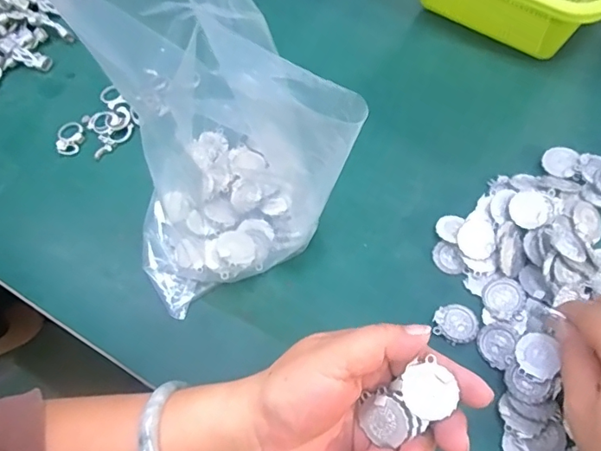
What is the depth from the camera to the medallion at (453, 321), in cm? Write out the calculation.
Edges: (432, 321), (478, 321)
Actual size parallel to the image plane ≈ 3.2 cm
Size in the image = 478 - 432 = 46 px
Focal length ≈ 480 px
Distance from the camera = focal length × actual size / size in the image = 480 × 3.2 / 46 = 33.4 cm
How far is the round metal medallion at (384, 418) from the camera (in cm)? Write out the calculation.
Edges: (384, 387), (384, 448)
Actual size parallel to the image plane ≈ 3.3 cm
Size in the image = 448 - 387 = 61 px
Distance from the camera = focal length × actual size / size in the image = 480 × 3.3 / 61 = 26.0 cm
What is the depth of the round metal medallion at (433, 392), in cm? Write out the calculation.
Edges: (430, 353), (430, 421)
Actual size parallel to the image plane ≈ 3.6 cm
Size in the image = 421 - 353 = 68 px
Distance from the camera = focal length × actual size / size in the image = 480 × 3.6 / 68 = 25.4 cm
